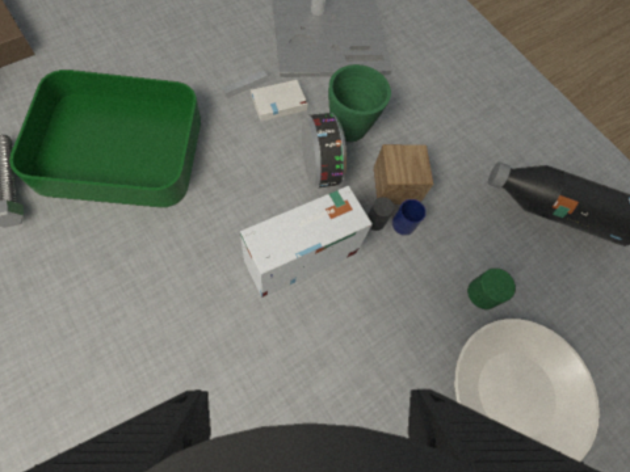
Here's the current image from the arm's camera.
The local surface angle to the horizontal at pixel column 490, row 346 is 32°.
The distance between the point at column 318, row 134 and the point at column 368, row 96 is 128mm.
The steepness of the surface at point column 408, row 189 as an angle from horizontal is 88°.
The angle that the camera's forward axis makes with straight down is 24°.
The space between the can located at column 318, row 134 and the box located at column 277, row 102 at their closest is 51mm.
